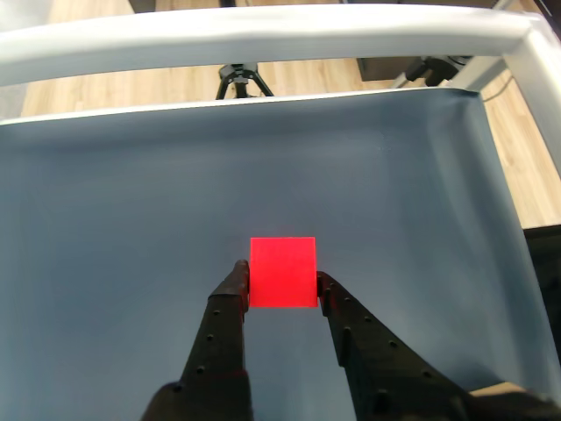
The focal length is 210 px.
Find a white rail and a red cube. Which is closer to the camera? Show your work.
White rail: at (263, 39), depth ≈ 17.9 cm
Red cube: at (282, 272), depth ≈ 11.9 cm
Comparison: 11.9 < 17.9
Answer: red cube
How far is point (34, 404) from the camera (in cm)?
18.3
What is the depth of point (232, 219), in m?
0.23
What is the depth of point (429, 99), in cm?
27.0
